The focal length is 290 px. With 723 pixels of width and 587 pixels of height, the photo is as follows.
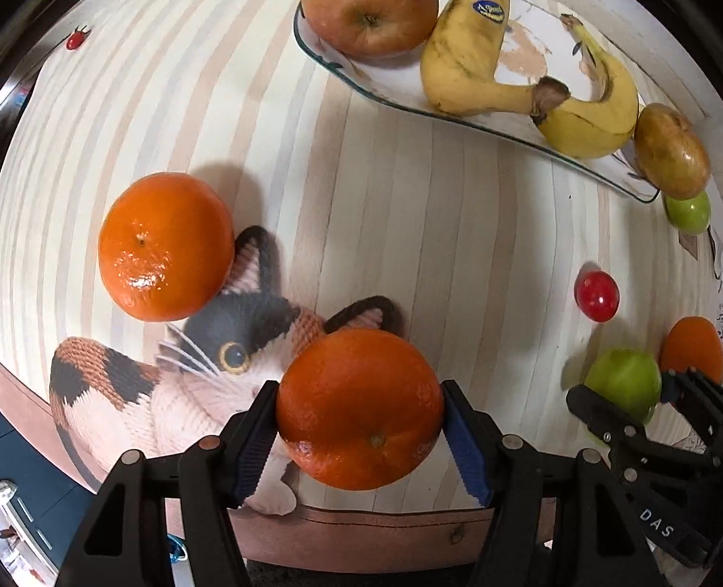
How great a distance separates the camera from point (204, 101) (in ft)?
0.402

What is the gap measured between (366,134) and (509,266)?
0.096 metres

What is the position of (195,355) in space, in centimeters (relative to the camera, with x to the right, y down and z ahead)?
(-8.4, 3.0, 12.7)

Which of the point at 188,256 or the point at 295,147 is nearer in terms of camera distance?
the point at 188,256

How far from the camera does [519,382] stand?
135 mm

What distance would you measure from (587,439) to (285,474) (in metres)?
0.203

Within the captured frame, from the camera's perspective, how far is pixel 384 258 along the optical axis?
0.130 m

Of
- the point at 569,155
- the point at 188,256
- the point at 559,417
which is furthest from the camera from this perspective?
the point at 559,417

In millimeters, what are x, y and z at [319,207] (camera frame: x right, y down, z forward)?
(-19, -39, 128)

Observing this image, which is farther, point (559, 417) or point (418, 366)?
point (559, 417)

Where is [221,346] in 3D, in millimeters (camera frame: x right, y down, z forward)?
(-68, 25, 128)

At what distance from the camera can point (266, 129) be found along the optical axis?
0.125 meters

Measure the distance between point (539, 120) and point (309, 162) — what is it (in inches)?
4.34

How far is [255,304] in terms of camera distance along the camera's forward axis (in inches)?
5.05

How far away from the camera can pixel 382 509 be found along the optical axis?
0.135 m

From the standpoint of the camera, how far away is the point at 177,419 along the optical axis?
0.127m

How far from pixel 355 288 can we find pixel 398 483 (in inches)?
4.29

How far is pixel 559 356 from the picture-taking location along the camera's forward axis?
0.136 meters

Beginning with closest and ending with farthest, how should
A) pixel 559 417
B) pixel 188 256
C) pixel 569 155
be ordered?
pixel 188 256 < pixel 569 155 < pixel 559 417

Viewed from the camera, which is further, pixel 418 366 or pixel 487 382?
pixel 487 382

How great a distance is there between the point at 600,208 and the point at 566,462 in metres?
0.160

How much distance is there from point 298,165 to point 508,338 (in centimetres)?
13.4

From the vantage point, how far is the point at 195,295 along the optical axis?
0.316ft
